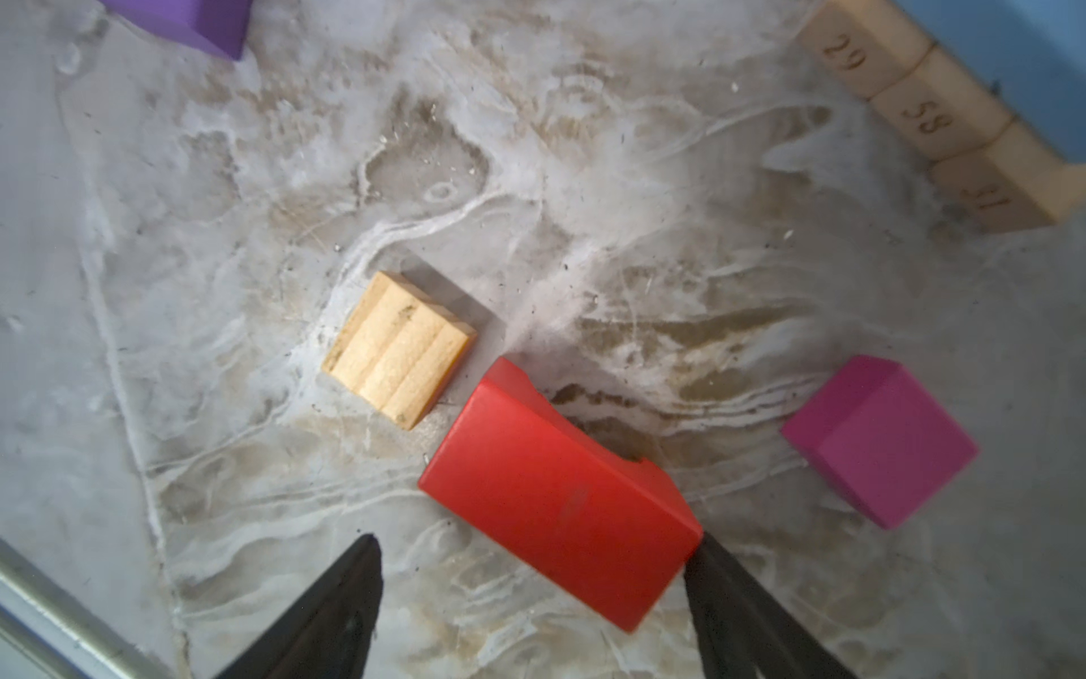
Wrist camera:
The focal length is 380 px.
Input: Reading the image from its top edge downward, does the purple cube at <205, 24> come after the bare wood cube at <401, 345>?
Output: no
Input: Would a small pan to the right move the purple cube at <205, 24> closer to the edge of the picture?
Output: yes
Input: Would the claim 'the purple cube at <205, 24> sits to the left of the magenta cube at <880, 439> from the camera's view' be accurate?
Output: yes
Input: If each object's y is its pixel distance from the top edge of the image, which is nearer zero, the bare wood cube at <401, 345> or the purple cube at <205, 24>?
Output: the purple cube
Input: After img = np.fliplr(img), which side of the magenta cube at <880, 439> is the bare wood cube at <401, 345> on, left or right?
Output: right
